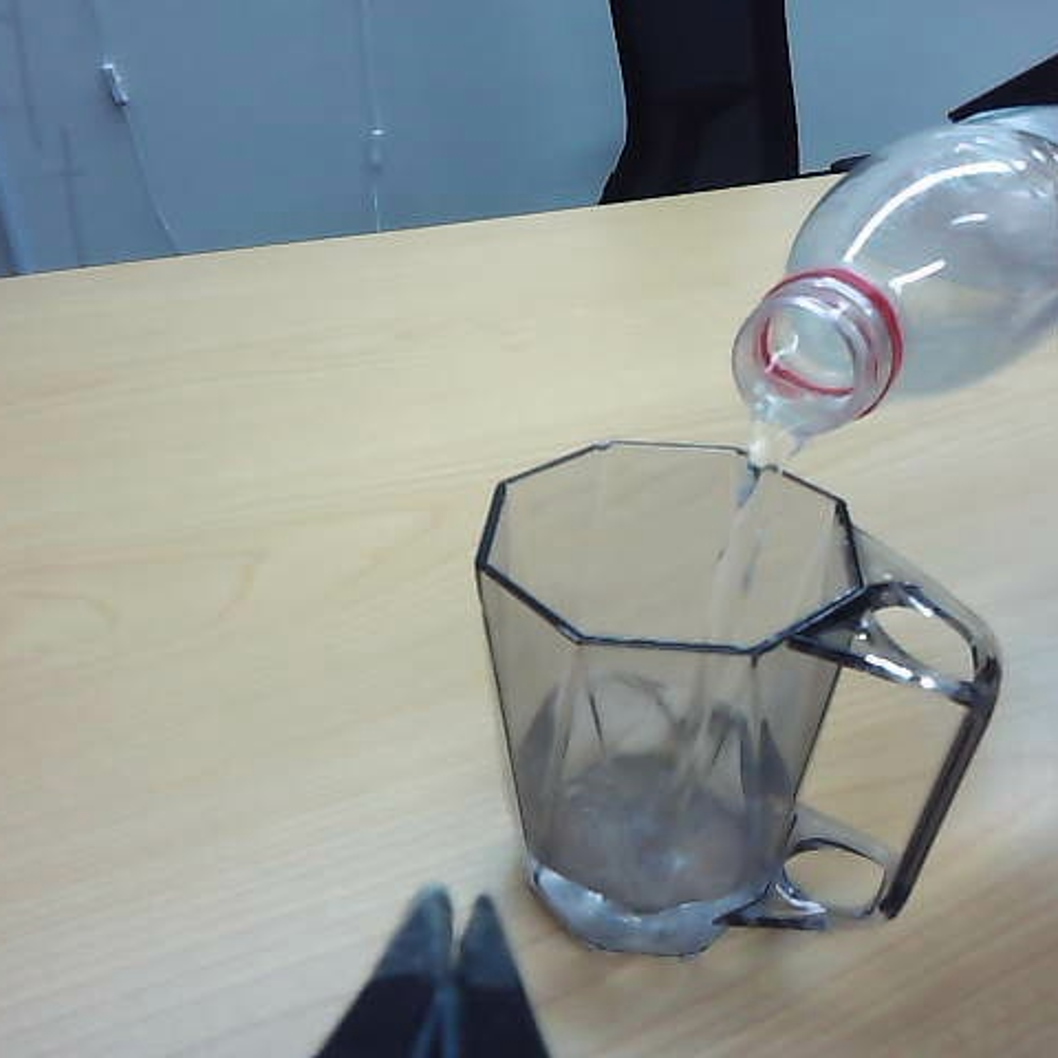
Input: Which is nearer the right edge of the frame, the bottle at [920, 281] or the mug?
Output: The bottle.
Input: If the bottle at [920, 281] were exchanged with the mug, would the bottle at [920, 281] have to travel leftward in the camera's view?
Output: Yes.
